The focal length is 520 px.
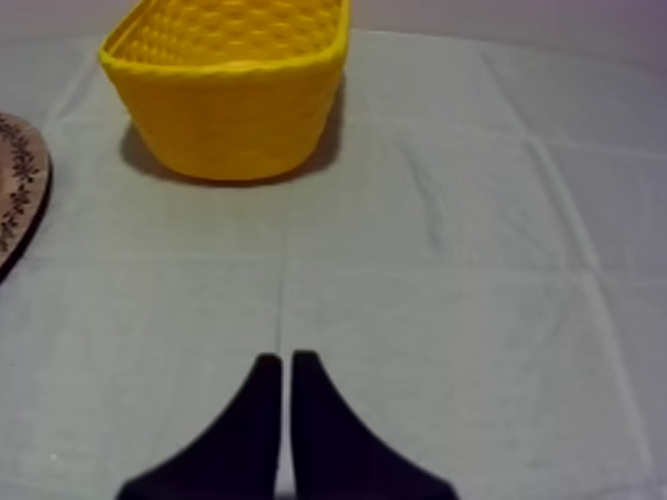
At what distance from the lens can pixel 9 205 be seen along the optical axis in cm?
34.4

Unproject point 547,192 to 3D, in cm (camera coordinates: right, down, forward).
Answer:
(18.1, -4.9, 40.8)

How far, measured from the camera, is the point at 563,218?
38.7 centimetres

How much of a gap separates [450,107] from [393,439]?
0.340 metres

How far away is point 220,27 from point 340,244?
27.8cm

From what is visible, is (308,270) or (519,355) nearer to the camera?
(519,355)

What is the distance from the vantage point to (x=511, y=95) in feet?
1.695

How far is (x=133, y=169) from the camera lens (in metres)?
0.393

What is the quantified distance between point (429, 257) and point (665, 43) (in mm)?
565

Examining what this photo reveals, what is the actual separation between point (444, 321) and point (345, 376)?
2.89 inches

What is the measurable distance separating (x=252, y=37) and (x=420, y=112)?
0.184 metres

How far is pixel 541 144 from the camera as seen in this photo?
0.456 metres

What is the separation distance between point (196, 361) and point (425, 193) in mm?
214

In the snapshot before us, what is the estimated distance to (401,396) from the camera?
0.276 m

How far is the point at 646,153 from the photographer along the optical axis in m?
0.469

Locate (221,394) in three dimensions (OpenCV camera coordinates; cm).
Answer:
(-6.0, 7.9, 27.0)

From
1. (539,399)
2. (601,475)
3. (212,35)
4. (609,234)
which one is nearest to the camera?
(601,475)

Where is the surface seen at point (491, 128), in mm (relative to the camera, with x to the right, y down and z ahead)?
(151, -115, 467)

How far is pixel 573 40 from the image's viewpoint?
1.959 feet

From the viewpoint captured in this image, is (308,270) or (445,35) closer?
(308,270)

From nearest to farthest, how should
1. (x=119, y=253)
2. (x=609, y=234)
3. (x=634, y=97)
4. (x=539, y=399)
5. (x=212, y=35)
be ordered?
(x=539, y=399)
(x=119, y=253)
(x=609, y=234)
(x=212, y=35)
(x=634, y=97)

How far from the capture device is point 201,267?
329mm

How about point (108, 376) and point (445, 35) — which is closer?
point (108, 376)
